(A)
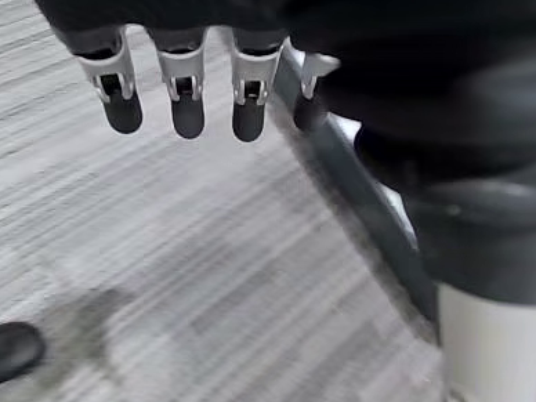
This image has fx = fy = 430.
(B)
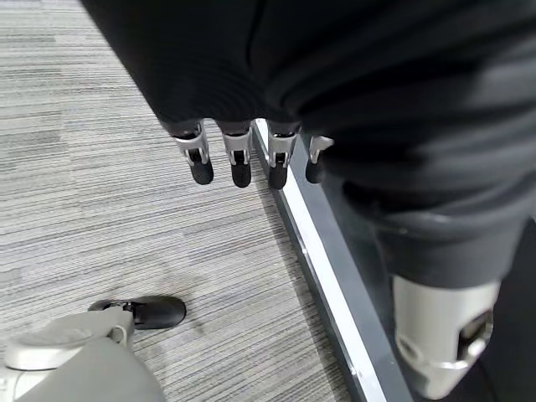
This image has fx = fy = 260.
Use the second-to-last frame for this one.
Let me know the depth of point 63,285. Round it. 55 centimeters
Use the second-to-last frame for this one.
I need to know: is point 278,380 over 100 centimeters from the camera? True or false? false
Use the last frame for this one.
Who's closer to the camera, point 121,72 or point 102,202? point 102,202
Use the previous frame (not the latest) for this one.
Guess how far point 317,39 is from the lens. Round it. 6 centimeters
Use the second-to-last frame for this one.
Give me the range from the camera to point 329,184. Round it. 74 centimeters
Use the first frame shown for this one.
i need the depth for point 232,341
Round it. 62 centimeters
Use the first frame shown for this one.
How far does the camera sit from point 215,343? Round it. 62 centimeters
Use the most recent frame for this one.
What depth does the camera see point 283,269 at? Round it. 68 centimeters
